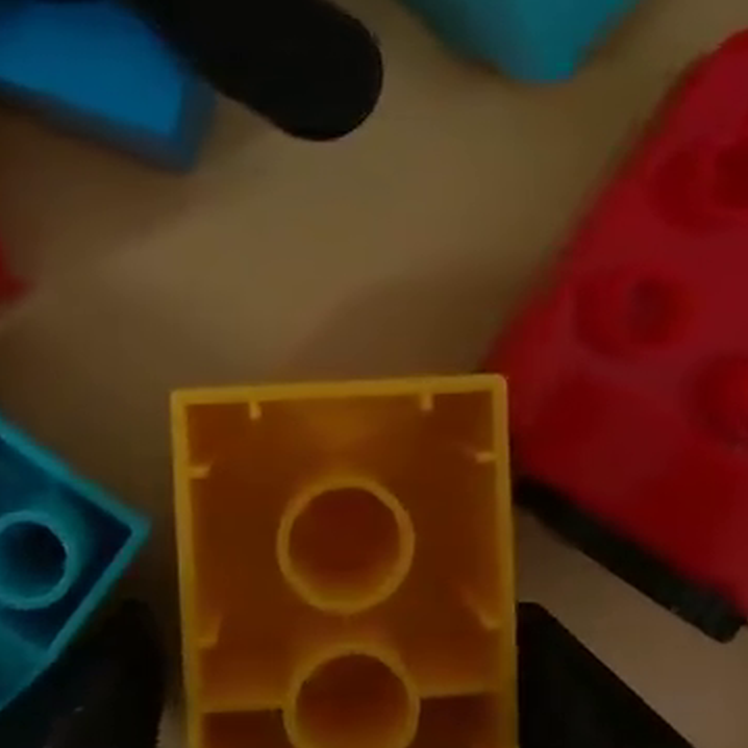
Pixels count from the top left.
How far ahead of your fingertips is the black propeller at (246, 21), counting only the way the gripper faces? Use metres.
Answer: around 0.011 metres
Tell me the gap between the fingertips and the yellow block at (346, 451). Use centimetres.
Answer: around 2.8 centimetres
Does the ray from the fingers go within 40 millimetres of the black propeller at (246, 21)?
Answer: no
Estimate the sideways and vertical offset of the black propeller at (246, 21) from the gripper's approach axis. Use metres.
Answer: left by 0.008 metres / up by 0.067 metres
